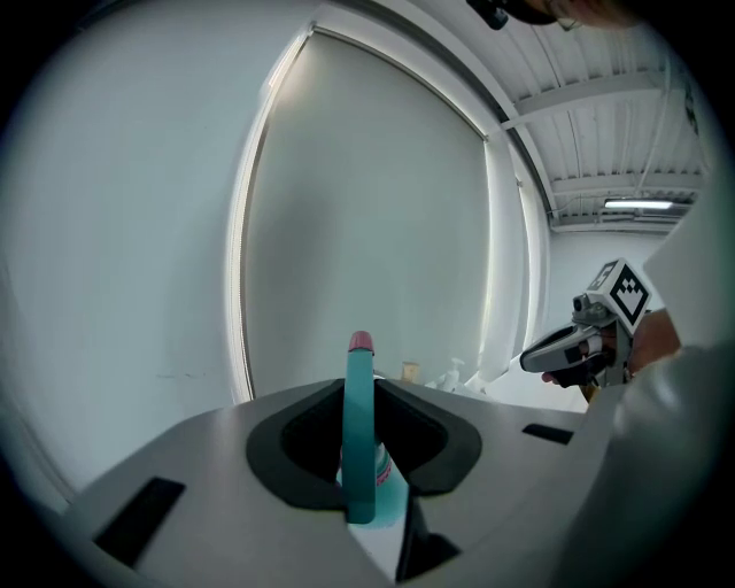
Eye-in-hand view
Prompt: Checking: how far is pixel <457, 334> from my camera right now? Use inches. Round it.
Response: 34 inches

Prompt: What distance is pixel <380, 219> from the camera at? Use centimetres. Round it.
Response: 56 centimetres

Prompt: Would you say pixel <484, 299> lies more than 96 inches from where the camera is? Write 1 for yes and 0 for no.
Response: 0

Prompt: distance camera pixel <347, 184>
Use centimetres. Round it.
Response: 49 centimetres

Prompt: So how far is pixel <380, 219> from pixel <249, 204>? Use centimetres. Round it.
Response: 40 centimetres

